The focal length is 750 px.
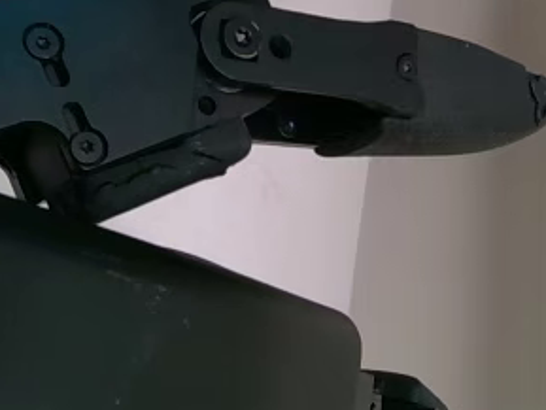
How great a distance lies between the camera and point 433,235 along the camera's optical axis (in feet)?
2.955

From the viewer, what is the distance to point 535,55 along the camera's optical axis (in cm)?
100.0

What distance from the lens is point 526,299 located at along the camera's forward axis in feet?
2.773

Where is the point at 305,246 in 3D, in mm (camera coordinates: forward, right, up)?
(646, 28, -35)

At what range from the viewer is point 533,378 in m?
0.806

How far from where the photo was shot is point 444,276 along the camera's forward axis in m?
0.876

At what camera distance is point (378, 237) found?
2.988 feet

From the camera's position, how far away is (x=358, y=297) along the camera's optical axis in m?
0.881

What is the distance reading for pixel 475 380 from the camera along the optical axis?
2.682ft

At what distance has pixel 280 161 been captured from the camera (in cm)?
58.3
